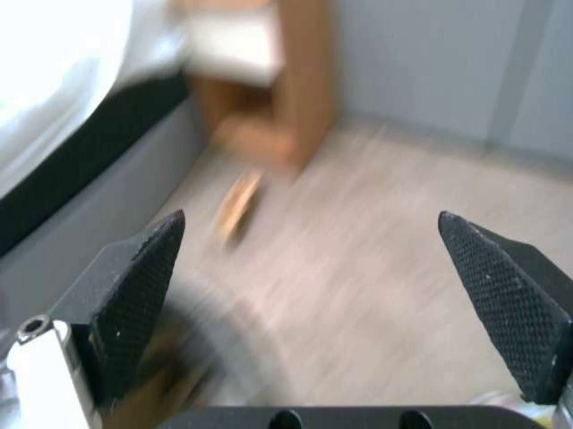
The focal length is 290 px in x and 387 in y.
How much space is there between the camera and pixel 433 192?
0.787m
